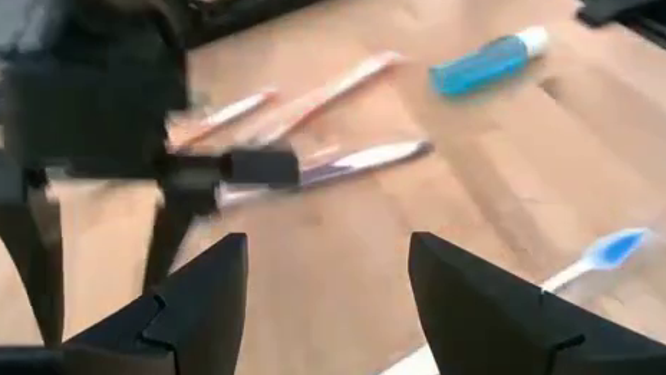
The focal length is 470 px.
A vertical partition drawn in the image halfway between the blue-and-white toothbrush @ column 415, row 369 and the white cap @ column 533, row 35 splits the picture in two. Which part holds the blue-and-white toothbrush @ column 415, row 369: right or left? Left
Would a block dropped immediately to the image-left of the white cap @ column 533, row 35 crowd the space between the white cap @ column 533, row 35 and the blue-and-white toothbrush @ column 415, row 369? Yes
